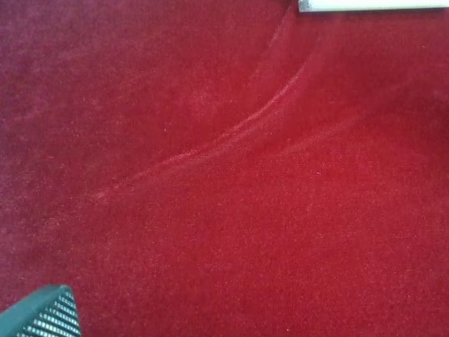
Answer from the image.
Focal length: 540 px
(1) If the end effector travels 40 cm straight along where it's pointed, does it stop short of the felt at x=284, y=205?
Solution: nope
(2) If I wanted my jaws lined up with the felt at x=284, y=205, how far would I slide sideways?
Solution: Just about 0.1 cm left.
